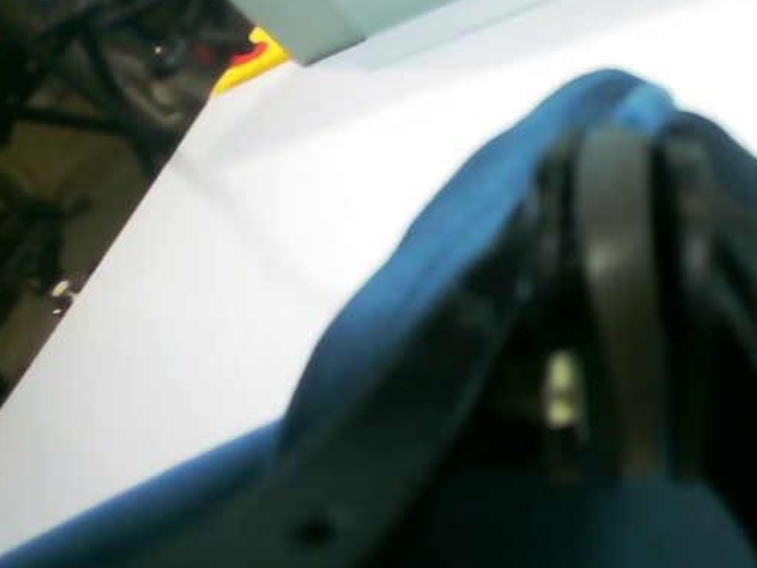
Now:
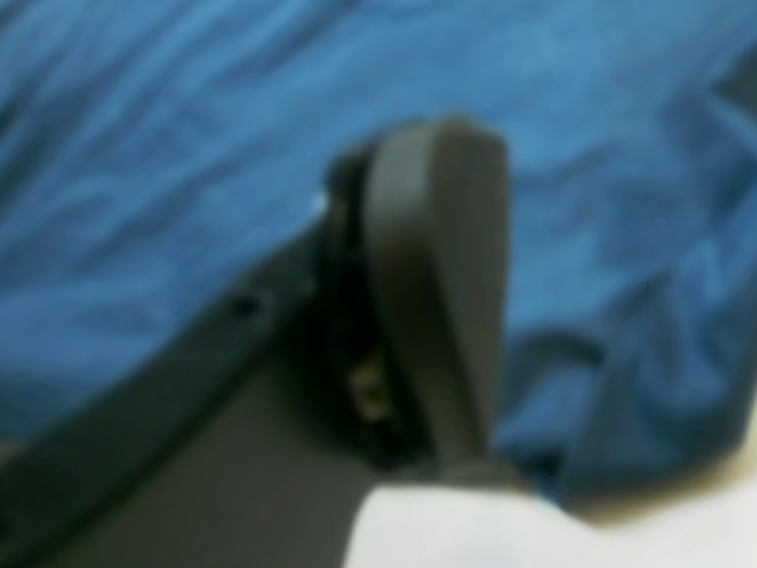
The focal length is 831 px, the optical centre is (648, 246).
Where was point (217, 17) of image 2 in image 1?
hidden
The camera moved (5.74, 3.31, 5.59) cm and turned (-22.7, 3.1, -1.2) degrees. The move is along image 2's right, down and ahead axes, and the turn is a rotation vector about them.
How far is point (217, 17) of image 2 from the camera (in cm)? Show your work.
In image 1: hidden, so can't triangulate
Depth by eye ~ 39.9 cm
